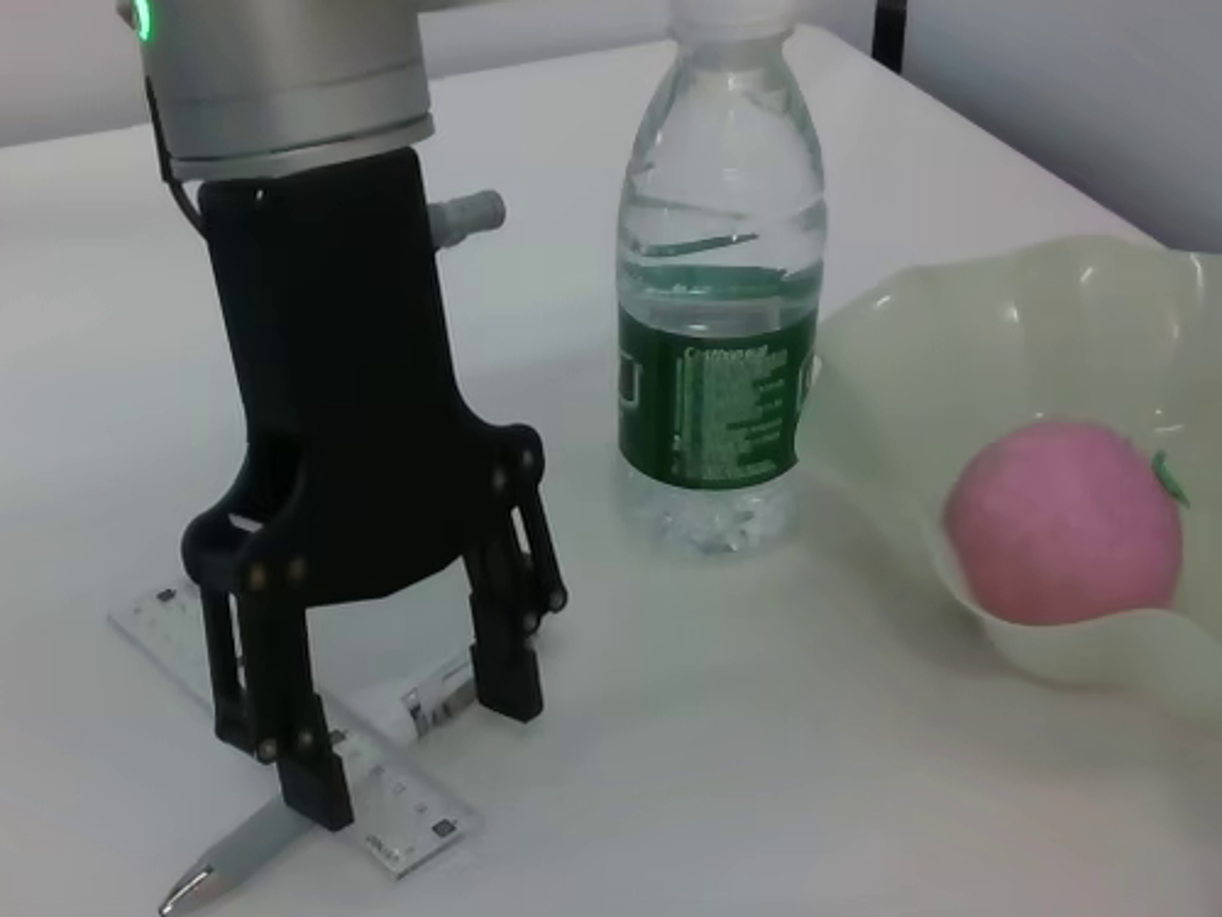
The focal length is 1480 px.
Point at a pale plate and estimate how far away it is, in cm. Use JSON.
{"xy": [1130, 644], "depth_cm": 36.2}
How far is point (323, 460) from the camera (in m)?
0.32
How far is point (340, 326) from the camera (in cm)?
31.0
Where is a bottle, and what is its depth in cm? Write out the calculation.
Location: (714, 301)
Edge pixels: (617, 251), (824, 251)
Span in the image = 824 - 617 = 207 px
Real span ≈ 5.8 cm
Distance from the camera = focal length × real span / span in the image = 1480 × 5.8 / 207 = 41.5 cm
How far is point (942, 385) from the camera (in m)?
0.49
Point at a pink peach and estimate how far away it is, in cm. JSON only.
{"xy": [1061, 524], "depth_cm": 39.0}
